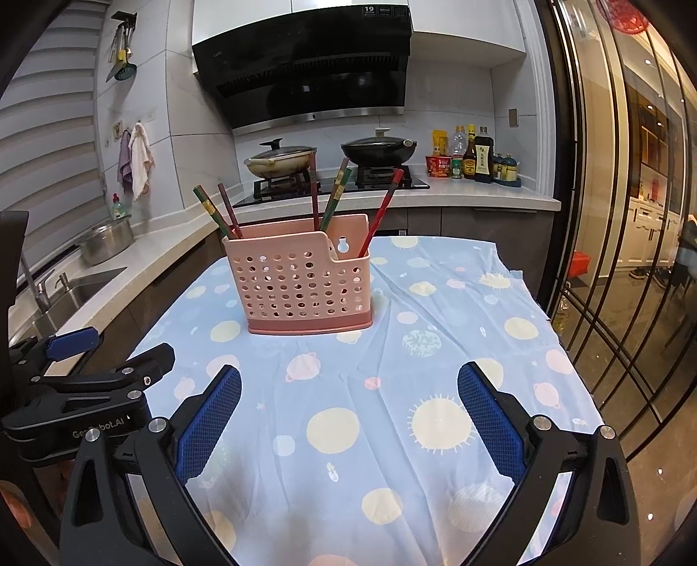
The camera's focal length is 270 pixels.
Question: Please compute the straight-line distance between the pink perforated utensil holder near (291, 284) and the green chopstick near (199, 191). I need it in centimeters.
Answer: 16.2 cm.

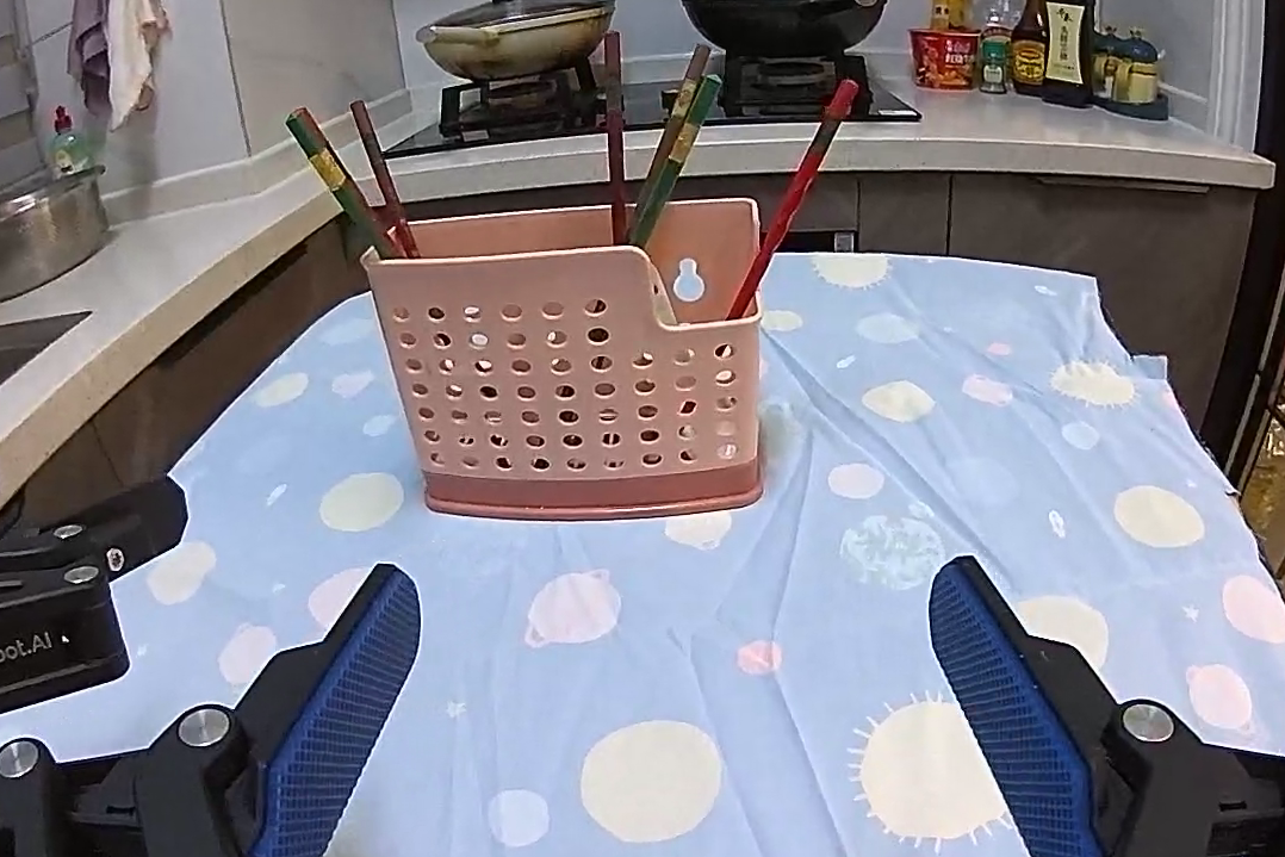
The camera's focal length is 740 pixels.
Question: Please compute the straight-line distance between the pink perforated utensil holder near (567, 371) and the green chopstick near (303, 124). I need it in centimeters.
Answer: 16.3 cm.

